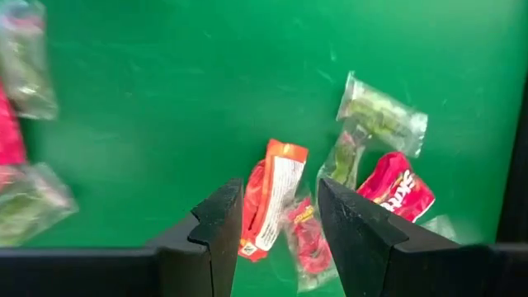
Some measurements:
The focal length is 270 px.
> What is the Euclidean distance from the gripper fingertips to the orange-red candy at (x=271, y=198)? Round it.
0.08m.
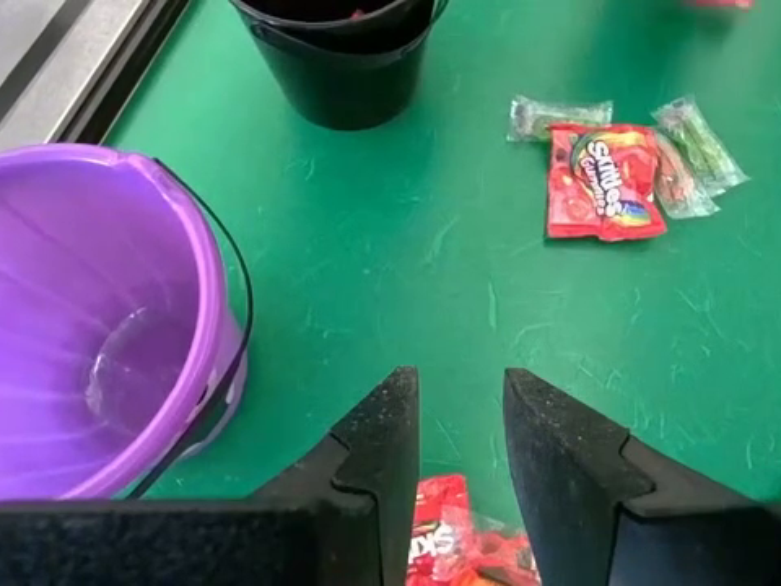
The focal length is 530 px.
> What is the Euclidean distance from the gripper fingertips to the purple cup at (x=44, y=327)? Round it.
0.30m.
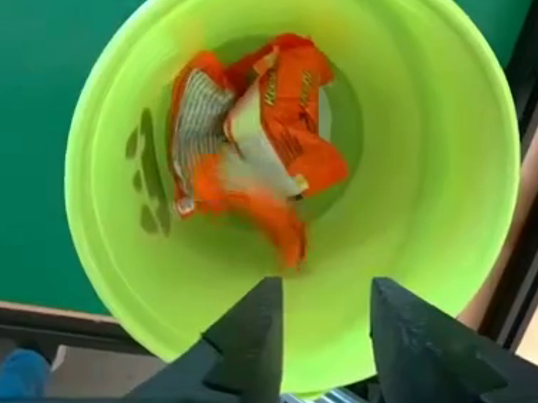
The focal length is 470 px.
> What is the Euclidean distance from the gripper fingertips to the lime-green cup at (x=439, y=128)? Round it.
0.10m.
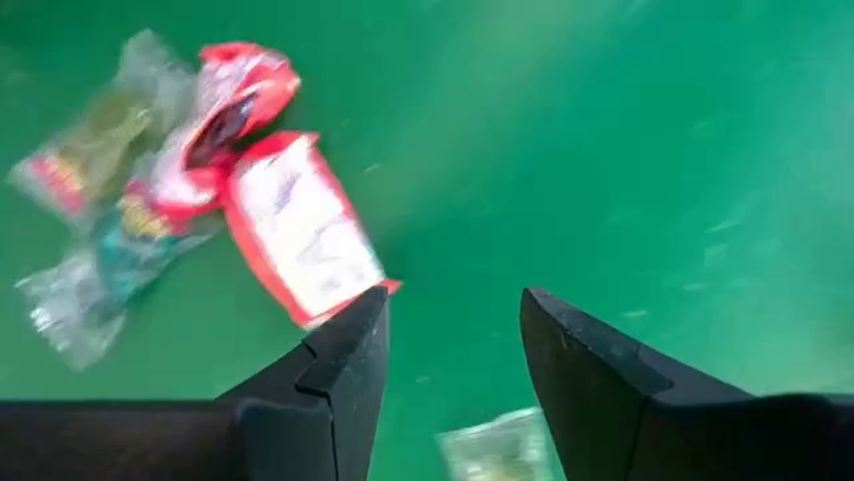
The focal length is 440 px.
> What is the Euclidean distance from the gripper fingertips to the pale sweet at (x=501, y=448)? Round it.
0.09m.
